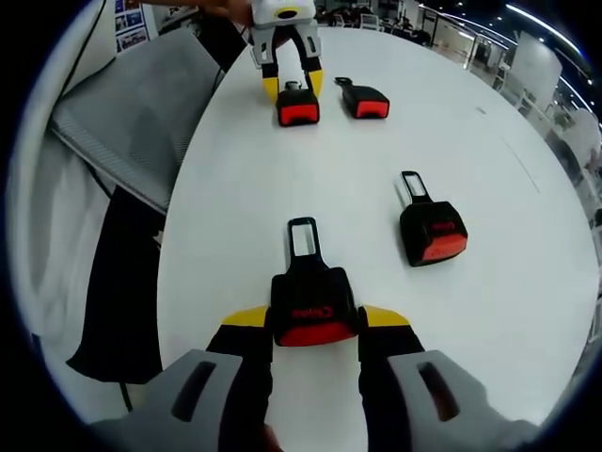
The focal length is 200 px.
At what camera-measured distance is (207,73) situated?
326mm

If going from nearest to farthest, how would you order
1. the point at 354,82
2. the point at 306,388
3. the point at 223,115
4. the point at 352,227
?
the point at 306,388 < the point at 352,227 < the point at 223,115 < the point at 354,82

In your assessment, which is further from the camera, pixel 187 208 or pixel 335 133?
pixel 335 133

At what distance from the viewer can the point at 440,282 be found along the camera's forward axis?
137 mm

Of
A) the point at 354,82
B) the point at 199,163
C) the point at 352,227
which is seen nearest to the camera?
the point at 352,227

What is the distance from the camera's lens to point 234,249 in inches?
6.13

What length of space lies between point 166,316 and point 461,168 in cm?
38.0

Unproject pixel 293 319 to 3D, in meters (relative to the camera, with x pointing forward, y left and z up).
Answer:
(0.103, 0.007, -0.053)

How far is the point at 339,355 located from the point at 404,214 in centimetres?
11.9

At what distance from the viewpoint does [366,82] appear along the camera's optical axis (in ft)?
1.089

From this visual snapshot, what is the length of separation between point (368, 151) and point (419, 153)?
0.240ft

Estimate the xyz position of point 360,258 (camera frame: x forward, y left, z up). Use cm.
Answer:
(15.1, -4.2, -2.6)

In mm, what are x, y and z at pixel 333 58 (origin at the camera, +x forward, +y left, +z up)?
(415, -75, 470)

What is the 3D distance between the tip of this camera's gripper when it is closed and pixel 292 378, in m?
0.049

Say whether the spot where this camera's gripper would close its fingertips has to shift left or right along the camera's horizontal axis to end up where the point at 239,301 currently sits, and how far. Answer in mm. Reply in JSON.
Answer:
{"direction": "left", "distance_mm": 54}

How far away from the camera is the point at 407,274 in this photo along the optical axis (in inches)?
5.62

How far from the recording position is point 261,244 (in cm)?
15.7

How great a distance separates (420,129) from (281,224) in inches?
10.34

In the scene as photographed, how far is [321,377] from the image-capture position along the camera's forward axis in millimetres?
107

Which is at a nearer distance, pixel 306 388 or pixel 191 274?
pixel 306 388

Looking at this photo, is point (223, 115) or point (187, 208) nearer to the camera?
point (187, 208)

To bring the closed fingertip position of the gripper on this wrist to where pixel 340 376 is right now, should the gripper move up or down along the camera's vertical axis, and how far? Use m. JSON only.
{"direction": "down", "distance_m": 0.042}

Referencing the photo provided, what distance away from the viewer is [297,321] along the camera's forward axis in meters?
0.102

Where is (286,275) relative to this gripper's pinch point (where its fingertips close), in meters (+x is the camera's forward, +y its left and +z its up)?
(0.000, 0.017, 0.029)

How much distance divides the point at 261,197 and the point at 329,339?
134mm

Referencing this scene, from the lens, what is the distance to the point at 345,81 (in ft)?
0.967

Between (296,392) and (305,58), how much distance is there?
1.174 feet
